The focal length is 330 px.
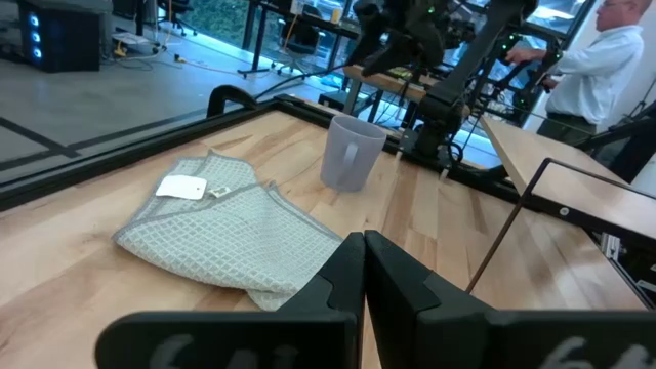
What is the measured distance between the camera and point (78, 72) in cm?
305.1

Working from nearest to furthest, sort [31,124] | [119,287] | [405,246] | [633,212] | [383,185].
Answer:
[119,287] < [633,212] < [405,246] < [383,185] < [31,124]

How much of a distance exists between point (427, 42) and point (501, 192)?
412 millimetres

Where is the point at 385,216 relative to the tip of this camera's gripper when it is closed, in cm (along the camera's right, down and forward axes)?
(7.2, 2.4, 38.6)

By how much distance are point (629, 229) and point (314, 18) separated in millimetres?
4530

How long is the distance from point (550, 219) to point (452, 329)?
792mm

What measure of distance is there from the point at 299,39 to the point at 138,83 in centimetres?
219.8

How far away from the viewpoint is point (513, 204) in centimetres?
70.6

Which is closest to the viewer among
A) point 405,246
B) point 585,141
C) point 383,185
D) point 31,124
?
point 405,246

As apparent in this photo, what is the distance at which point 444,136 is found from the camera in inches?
28.32

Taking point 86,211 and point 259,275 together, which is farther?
point 86,211

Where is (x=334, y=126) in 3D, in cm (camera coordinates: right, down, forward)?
(0.5, -9.0, 48.8)

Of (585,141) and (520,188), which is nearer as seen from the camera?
(520,188)

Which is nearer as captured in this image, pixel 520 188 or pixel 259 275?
pixel 259 275

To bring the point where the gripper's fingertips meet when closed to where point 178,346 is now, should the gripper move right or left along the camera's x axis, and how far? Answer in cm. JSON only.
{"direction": "left", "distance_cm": 2.7}

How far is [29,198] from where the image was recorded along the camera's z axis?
0.314m

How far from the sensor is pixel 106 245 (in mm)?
295

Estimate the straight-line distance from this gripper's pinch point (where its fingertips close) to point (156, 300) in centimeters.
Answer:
22.5

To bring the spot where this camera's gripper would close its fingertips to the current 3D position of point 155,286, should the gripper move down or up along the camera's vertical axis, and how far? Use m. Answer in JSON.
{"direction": "down", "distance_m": 0.062}

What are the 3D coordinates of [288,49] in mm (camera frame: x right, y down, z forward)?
(-595, -1938, 4634)

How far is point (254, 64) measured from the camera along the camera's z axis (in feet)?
15.569

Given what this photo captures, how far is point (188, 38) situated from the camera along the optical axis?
16.847ft

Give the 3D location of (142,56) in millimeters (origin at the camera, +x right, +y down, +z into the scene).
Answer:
(-2324, -1623, 4067)

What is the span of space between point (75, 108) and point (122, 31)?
243.5 centimetres

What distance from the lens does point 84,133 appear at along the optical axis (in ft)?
7.094

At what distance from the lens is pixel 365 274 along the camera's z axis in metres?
0.078

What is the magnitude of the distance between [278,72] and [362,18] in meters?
4.728
